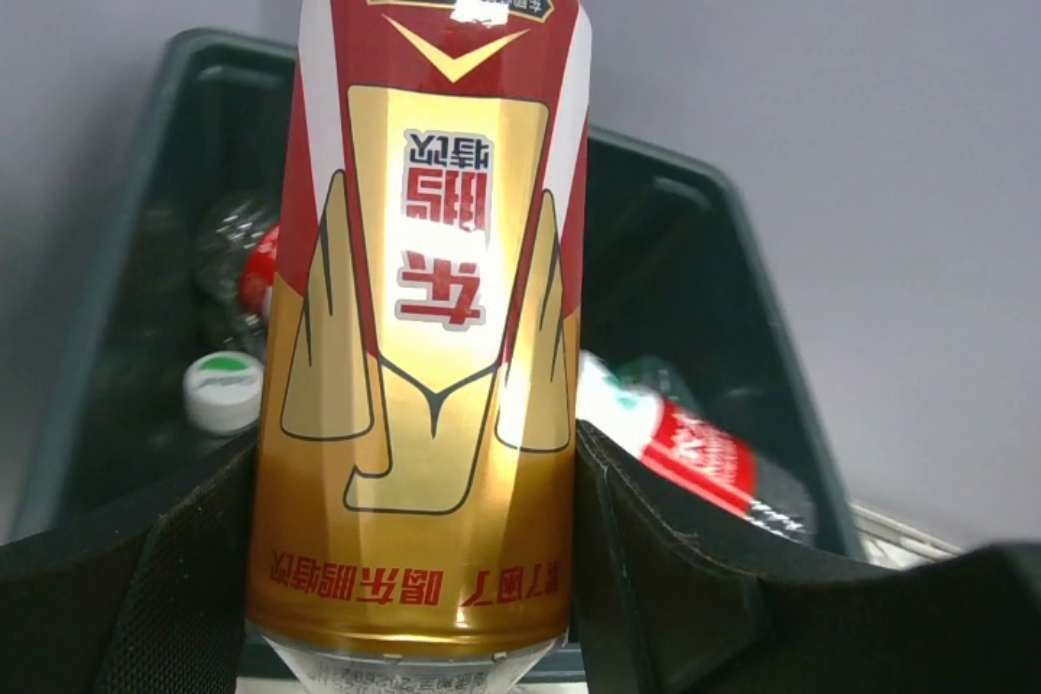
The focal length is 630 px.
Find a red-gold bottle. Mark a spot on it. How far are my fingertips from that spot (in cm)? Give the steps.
Where the fingertips would meet: pixel (417, 433), depth ≈ 14.9 cm
Red-gold bottle: pixel (409, 574), depth ≈ 10.6 cm
Forward = object depth − fingertip depth = 10.6 − 14.9 = -4.3 cm
Right of the fingertips ≈ 0.1 cm
Down from the fingertips ≈ 1.9 cm
Total distance = √(forward² + right² + down²) = √((-4.3)² + 0.1² + 1.9²) = 4.7 cm
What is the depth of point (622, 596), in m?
0.090
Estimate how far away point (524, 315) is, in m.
0.115
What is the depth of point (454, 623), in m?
0.105
